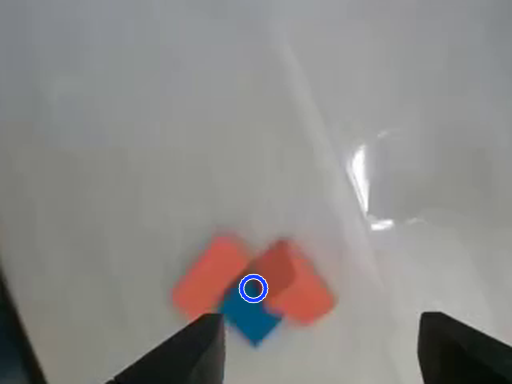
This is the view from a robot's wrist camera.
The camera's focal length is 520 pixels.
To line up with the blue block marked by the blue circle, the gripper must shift left.
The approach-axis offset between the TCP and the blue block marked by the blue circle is 23 cm.
